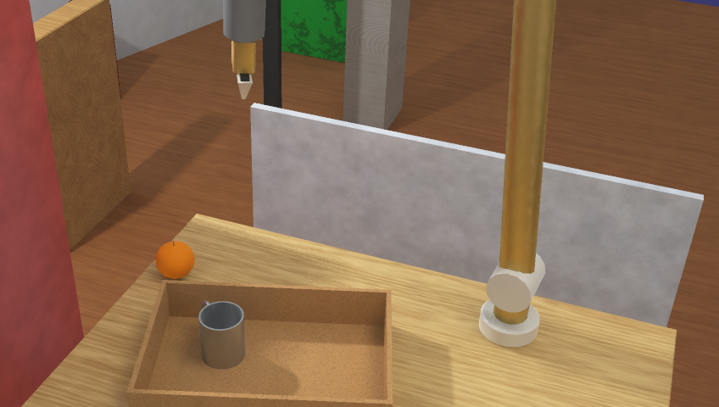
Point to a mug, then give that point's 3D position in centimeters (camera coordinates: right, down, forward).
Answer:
[221,342], at (-21.4, 21.5, 144.7)

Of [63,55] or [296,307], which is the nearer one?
[296,307]

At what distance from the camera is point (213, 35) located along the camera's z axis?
4.821 metres

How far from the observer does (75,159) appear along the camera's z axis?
3.146 metres

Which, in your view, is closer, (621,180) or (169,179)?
(621,180)

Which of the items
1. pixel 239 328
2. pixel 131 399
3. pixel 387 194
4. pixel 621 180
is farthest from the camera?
pixel 387 194

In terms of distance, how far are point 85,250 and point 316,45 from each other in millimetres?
1816

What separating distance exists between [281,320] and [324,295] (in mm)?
93

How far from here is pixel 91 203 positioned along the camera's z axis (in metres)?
3.297

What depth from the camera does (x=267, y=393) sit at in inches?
56.65

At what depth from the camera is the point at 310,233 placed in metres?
2.141

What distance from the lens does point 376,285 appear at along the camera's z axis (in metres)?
1.677

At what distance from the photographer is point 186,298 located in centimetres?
155.6

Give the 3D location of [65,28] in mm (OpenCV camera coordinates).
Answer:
(-924, -551, 2931)

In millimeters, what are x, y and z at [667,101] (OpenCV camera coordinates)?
(1453, -482, 4395)

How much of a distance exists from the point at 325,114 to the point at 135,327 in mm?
2666

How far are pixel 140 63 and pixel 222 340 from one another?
3301 millimetres

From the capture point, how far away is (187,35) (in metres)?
4.808
